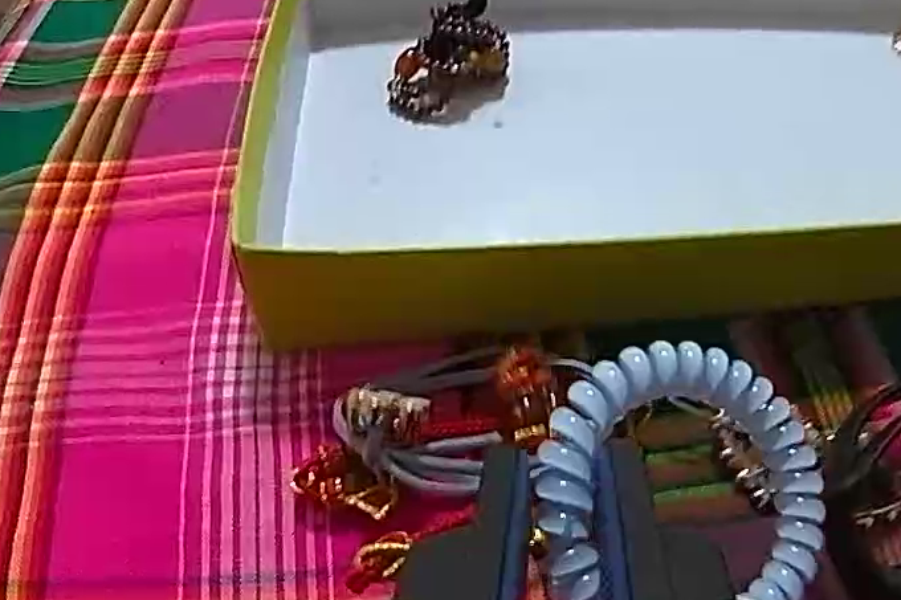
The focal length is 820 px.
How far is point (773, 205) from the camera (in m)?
0.229
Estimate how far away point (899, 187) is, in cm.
24.0
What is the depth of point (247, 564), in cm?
14.9
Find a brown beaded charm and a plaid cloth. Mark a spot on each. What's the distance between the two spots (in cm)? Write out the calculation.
Brown beaded charm: at (464, 52), depth ≈ 24.6 cm
Plaid cloth: at (37, 441), depth ≈ 16.1 cm
Difference across the image ≈ 14.3 cm
Depth difference = 24.6 - 16.1 = 8.5 cm
Straight-line distance = sqrt(difference across the image^2 + depth difference^2) = sqrt(14.3^2 + 8.5^2) = 16.6 cm
